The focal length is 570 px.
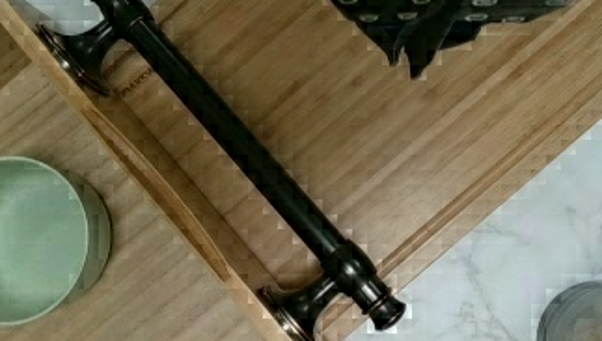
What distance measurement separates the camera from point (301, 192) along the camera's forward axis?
0.374m

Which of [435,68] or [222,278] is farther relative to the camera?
[435,68]

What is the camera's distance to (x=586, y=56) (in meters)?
0.439

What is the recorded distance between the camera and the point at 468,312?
443 mm

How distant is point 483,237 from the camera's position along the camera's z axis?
446 mm

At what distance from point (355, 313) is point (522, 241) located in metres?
0.140

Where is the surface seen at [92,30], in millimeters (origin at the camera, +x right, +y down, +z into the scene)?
(-147, -98, 402)

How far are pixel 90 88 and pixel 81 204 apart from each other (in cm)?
7.7

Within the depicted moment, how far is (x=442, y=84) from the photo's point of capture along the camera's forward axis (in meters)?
0.444

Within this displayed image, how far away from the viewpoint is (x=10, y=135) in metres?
0.445

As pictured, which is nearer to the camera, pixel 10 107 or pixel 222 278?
pixel 222 278

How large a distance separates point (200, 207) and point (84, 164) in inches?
4.30

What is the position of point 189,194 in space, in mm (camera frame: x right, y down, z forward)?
(-78, 17, 401)

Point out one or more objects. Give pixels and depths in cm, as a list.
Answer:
- grooved cutting board (468, 105): 44.2 cm

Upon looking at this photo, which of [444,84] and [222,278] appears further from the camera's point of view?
[444,84]

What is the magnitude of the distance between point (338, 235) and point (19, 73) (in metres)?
0.281

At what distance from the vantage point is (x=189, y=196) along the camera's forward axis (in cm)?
39.4

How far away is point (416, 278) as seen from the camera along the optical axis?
0.448 m
